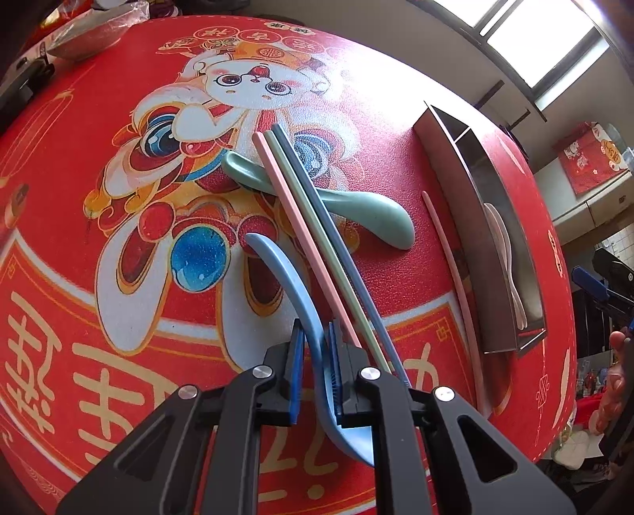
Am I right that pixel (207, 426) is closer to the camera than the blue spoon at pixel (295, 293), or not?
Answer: yep
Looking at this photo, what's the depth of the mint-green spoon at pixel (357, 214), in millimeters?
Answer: The camera is 154 millimeters from the mint-green spoon at pixel (357, 214).
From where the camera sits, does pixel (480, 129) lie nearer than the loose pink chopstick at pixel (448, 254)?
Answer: nope
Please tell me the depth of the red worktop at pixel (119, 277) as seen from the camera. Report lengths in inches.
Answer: The camera is 4.1 inches from the red worktop at pixel (119, 277).
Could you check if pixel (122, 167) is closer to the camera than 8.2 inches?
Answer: yep
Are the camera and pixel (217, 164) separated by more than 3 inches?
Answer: yep
